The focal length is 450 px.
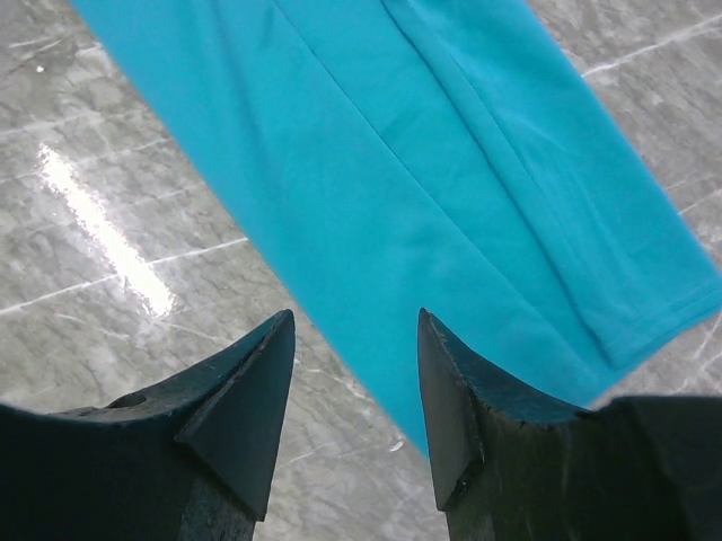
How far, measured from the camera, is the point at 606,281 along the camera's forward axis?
296 millimetres

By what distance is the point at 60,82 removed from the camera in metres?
0.278

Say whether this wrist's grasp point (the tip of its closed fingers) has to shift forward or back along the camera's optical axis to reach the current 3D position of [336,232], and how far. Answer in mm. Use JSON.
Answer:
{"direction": "forward", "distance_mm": 135}

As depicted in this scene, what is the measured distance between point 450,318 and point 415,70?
0.165m

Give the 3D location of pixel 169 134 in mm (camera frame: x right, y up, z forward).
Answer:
(-127, 85, 281)

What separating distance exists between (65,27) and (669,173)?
0.413 meters

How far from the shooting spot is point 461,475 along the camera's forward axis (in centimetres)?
7.5

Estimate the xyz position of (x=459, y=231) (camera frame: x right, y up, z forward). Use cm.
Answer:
(5.9, 2.4, 29.0)

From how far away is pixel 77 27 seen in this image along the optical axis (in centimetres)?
28.0

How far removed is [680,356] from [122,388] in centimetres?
36.7

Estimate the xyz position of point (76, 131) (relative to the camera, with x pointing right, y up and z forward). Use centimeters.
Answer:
(-18.5, 8.6, 27.7)

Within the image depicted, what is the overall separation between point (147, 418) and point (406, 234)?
237 mm

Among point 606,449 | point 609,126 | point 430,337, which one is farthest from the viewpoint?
point 609,126

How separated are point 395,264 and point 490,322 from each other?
0.073m

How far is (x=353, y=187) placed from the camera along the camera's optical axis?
28.6 cm

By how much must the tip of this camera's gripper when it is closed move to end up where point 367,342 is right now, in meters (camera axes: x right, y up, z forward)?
(0.004, -0.028, 0.132)

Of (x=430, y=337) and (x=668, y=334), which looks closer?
(x=430, y=337)

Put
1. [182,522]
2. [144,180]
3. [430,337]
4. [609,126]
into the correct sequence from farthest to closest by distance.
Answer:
1. [609,126]
2. [144,180]
3. [430,337]
4. [182,522]

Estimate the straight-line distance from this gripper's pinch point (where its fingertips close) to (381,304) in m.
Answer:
0.135

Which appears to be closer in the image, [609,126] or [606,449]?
[606,449]

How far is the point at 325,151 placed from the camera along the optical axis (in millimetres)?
286

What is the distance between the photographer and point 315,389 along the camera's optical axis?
0.920 feet

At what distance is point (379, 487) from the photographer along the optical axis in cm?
28.0

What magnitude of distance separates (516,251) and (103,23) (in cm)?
30.3

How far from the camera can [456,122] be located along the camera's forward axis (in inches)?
11.57

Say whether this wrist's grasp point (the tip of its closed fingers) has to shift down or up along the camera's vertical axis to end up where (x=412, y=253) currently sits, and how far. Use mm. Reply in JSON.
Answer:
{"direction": "up", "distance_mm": 28}

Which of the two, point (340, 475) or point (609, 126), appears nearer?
point (340, 475)
